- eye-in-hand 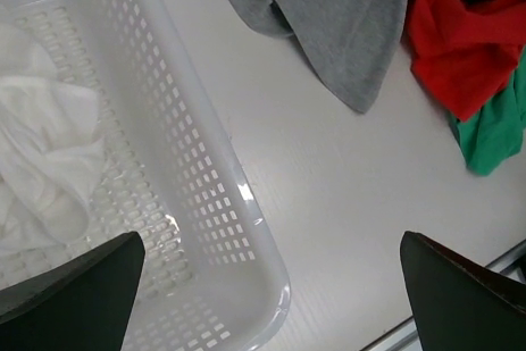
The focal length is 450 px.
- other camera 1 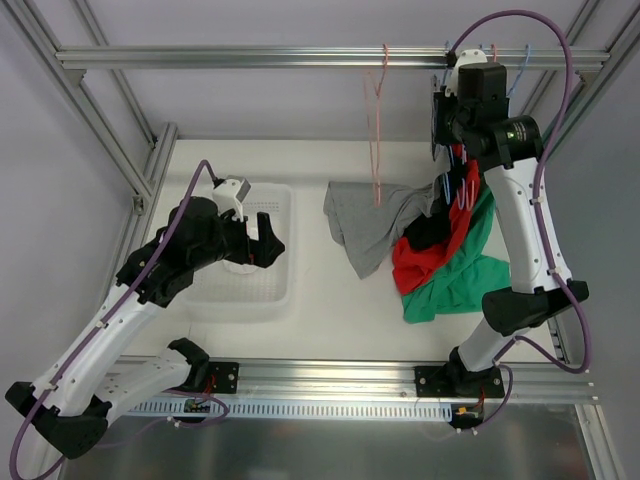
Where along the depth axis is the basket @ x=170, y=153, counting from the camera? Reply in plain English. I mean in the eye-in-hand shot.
It's 0.352 m away.
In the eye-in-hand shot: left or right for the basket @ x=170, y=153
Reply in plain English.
Looks like left.
